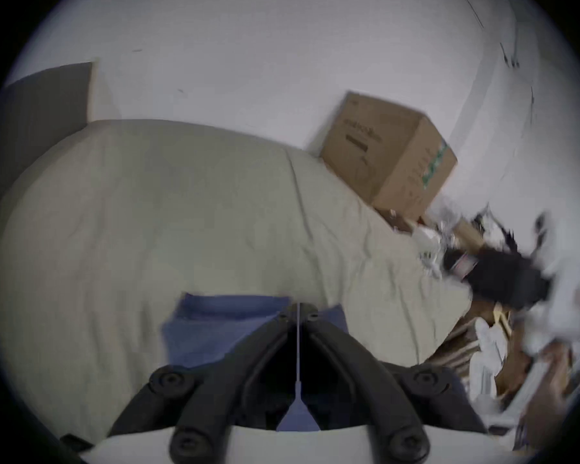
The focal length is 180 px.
1. Is the point at x=440, y=155 less than 33 cm out from the lens?
no
2. Determine the distance from the point at x=204, y=308 to the point at x=420, y=166.
97.0 cm
3. Depth check: is the point at x=367, y=120 in front of the point at x=204, y=308 from the camera's point of view?
no
4. Of the point at x=436, y=111 and the point at x=199, y=349, which lies nearer to the camera?
the point at x=199, y=349
5. Give me the depth of the point at x=420, y=166.
69.7 cm
